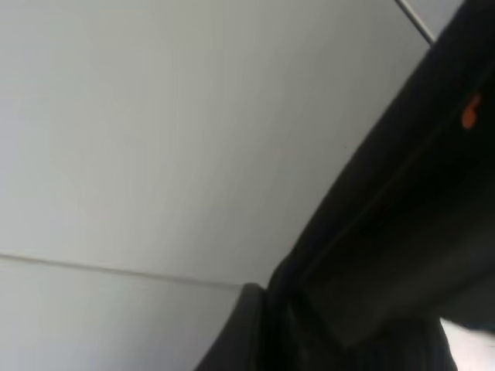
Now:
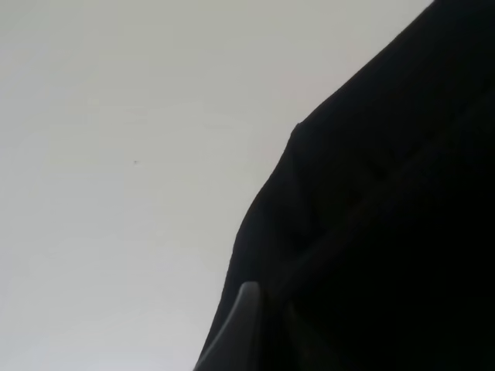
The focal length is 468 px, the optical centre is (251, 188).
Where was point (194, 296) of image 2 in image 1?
out of view
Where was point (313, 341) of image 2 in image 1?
on the gripper
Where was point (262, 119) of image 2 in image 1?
out of view
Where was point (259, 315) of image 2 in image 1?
on the gripper
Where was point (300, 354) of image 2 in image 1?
on the gripper
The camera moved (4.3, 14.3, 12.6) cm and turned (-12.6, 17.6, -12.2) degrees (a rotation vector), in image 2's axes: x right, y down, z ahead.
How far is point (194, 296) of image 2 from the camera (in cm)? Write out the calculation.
Match in image 1: out of view, so can't triangulate
Estimated depth ≈ 25.6 cm
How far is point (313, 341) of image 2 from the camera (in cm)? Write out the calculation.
Match in image 1: it moves with the camera, so can't triangulate
Estimated depth ≈ 9.1 cm
